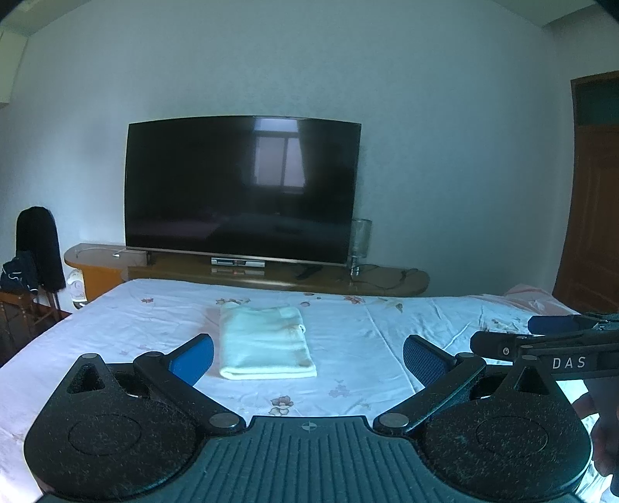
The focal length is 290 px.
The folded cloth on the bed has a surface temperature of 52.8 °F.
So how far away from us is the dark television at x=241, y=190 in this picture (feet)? about 4.2 feet
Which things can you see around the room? I can see a television, a long low stand, a bed with a patterned sheet, a folded cloth, a chair, a door and another gripper marked DAS.
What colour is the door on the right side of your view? The door is brown.
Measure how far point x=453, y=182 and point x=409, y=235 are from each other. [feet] about 1.4 feet
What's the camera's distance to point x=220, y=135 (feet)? about 3.9 feet
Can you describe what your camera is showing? My open gripper is in front of a bed with a folded pale cloth on it, with a large switched-off television on a stand against the wall beyond.
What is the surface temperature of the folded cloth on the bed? The folded cloth's surface temperature is 52.8 °F.
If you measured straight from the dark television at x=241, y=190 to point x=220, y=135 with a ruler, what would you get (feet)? about 0.9 feet
